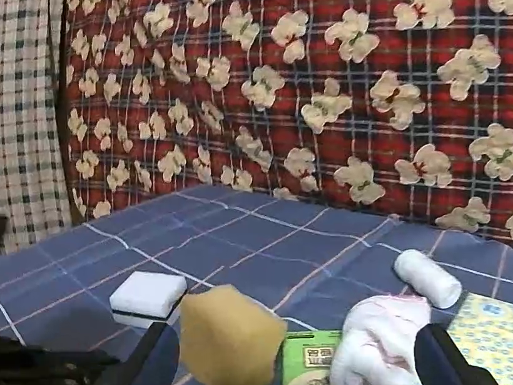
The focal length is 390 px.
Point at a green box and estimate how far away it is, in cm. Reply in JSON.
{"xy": [309, 352], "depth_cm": 24.9}
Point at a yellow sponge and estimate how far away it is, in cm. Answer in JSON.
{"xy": [229, 338], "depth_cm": 22.0}
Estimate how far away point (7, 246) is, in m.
0.849
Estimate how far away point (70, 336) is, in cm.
28.6
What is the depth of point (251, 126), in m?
0.603
